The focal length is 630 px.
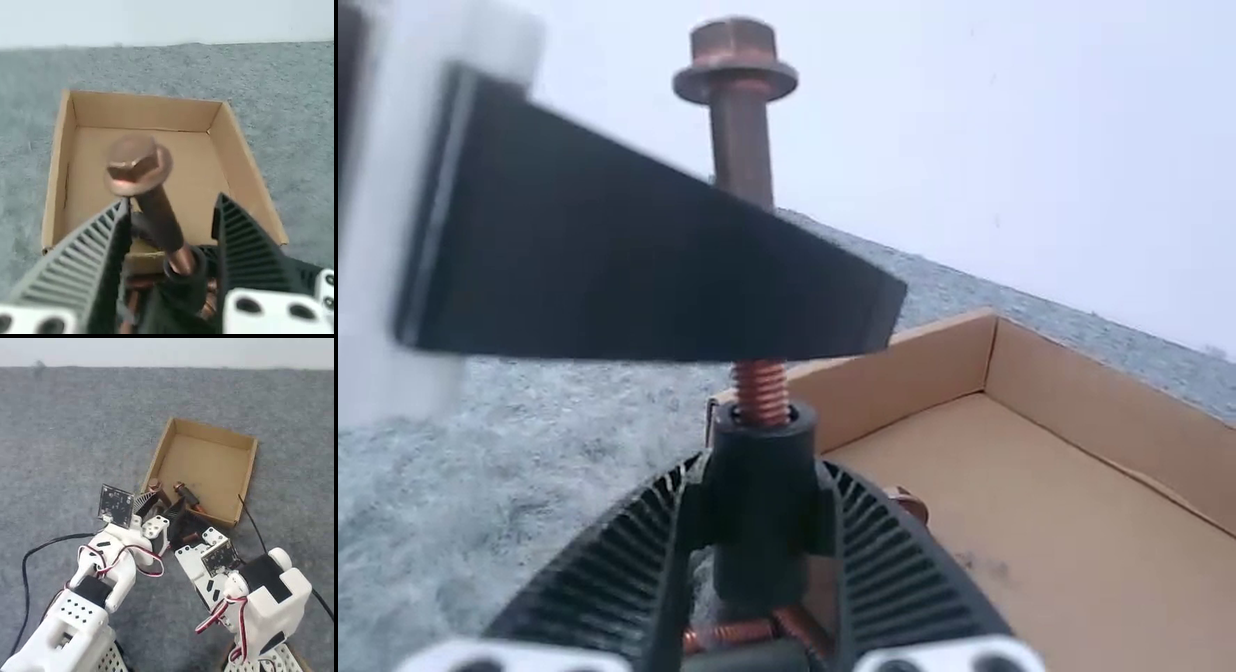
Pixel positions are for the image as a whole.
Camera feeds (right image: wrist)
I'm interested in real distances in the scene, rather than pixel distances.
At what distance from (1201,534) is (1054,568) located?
75mm

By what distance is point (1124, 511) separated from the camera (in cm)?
25.8

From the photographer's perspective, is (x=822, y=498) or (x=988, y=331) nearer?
(x=822, y=498)

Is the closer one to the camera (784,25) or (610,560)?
(610,560)

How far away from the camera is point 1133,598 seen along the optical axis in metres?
0.22

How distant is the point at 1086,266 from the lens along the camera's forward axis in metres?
0.45

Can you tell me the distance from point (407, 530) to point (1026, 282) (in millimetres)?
416

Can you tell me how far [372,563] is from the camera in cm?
18.0

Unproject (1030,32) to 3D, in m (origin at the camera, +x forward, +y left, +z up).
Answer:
(0.415, -0.150, 0.199)

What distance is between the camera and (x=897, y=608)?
83 mm

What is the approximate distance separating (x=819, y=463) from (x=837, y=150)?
0.43 meters

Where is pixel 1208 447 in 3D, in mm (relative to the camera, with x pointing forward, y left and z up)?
(247, -159, -43)

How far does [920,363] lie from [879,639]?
0.695 feet

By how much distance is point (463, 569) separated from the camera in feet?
0.60

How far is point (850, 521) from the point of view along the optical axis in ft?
0.34

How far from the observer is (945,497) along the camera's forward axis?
249 mm

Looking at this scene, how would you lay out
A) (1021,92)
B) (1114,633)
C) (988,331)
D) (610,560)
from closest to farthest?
(610,560), (1114,633), (988,331), (1021,92)

